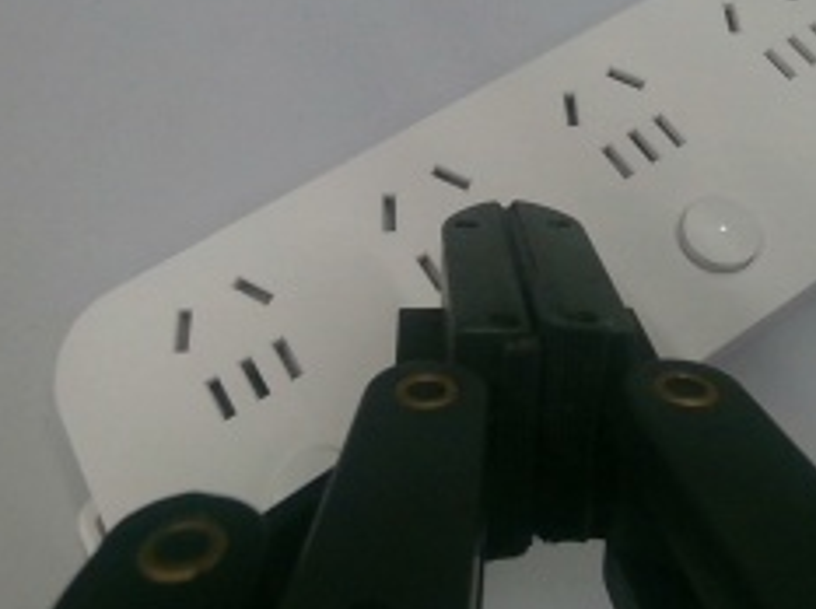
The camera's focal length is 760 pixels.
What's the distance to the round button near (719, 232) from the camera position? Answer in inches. 5.4 in
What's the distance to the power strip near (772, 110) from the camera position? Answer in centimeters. 14.9 cm
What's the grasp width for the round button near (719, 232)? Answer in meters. 0.013 m
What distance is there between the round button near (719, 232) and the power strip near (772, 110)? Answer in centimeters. 3.1 cm
